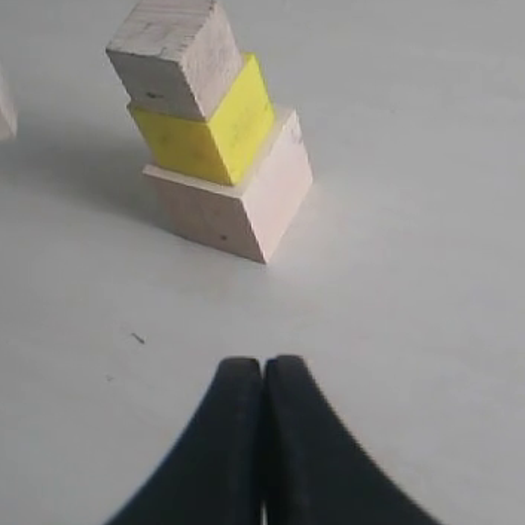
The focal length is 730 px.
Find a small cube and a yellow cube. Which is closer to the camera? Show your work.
Small cube: at (174, 57), depth ≈ 38.3 cm
Yellow cube: at (214, 150), depth ≈ 44.2 cm
Depths: 38.3 < 44.2
Closer: small cube
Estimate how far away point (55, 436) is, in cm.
48.3
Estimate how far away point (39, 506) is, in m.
0.458
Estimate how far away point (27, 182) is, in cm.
63.5
